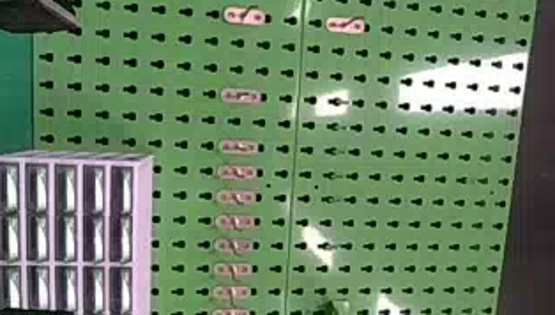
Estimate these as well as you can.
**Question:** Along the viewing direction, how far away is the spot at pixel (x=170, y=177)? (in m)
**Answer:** 0.732

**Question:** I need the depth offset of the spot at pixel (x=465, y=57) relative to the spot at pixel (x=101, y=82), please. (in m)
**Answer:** 0.120

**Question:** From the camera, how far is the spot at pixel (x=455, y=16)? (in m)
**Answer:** 0.802

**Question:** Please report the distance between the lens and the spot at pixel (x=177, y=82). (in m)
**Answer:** 0.719

